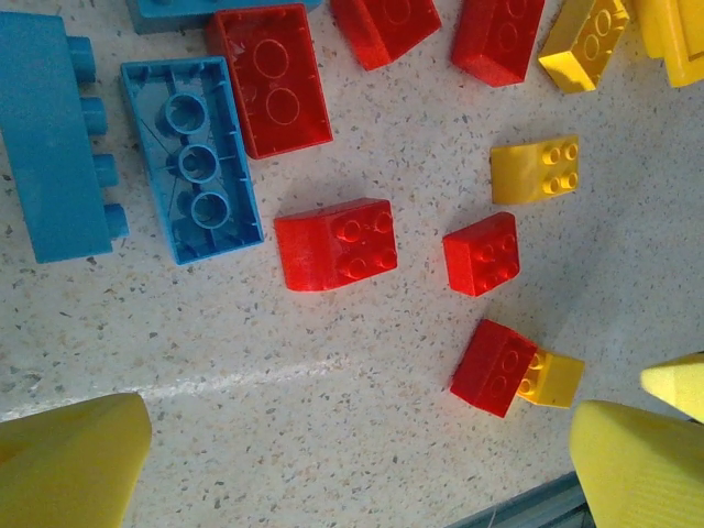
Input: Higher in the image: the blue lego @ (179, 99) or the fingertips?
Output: the blue lego @ (179, 99)
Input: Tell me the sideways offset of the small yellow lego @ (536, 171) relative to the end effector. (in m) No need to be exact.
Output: 0.10 meters right
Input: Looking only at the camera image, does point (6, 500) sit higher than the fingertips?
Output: no
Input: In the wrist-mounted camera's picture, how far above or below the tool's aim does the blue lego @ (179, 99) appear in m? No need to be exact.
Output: 0.06 meters up
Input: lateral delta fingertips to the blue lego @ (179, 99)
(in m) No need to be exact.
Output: 0.06 meters left
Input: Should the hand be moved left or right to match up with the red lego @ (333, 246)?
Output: left
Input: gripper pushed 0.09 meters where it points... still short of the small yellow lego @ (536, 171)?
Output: yes
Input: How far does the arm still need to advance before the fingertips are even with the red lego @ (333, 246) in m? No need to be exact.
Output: ~0.09 meters
